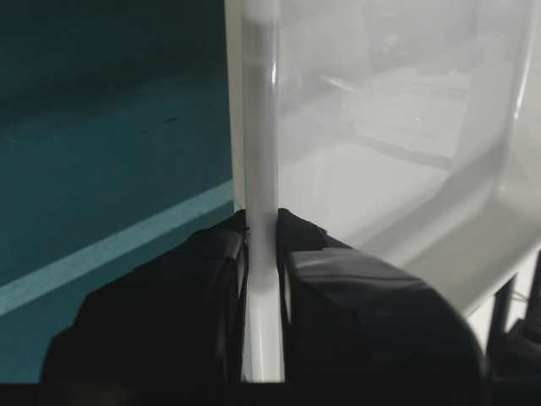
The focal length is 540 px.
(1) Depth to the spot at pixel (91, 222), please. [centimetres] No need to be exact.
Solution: 22 centimetres
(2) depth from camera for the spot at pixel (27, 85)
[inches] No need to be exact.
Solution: 7 inches
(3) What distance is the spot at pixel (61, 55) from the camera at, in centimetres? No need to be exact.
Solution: 19 centimetres
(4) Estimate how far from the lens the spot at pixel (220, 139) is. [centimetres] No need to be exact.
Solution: 25 centimetres
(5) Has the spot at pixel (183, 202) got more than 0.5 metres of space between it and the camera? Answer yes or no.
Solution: no
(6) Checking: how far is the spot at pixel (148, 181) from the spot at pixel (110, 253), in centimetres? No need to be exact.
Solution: 3 centimetres
